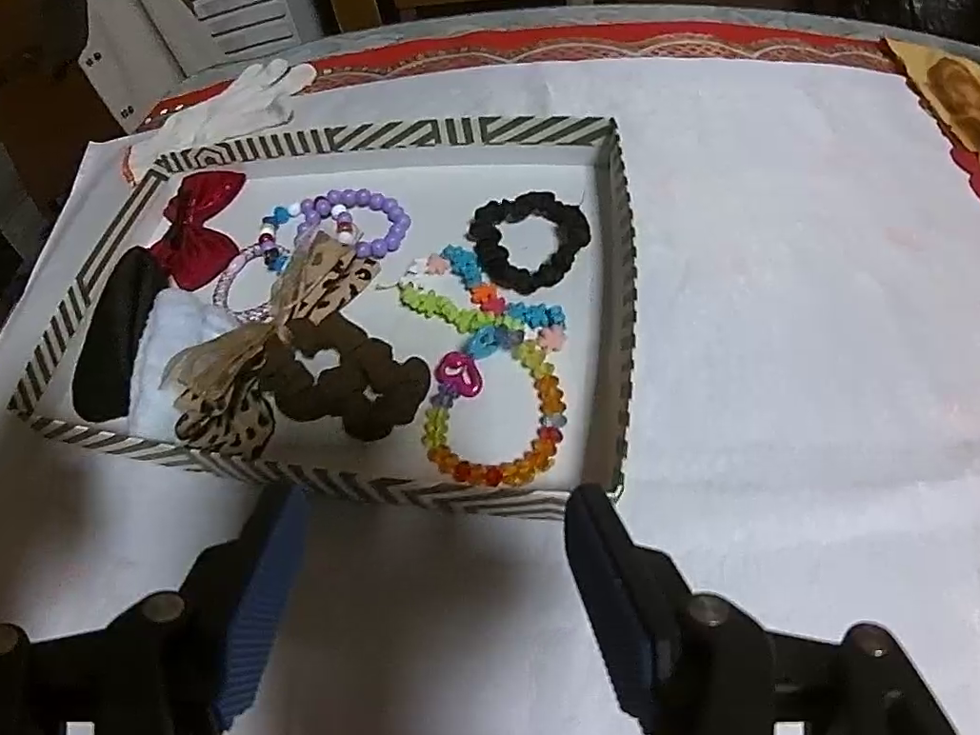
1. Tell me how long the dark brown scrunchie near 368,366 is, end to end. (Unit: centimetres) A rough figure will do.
About 8 cm.
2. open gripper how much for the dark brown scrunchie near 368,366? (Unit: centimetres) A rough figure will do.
About 4 cm.
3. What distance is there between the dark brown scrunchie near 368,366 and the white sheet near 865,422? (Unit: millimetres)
About 234 mm.
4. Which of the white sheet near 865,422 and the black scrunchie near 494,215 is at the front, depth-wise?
The white sheet.
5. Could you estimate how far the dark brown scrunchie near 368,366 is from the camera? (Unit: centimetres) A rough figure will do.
About 26 cm.
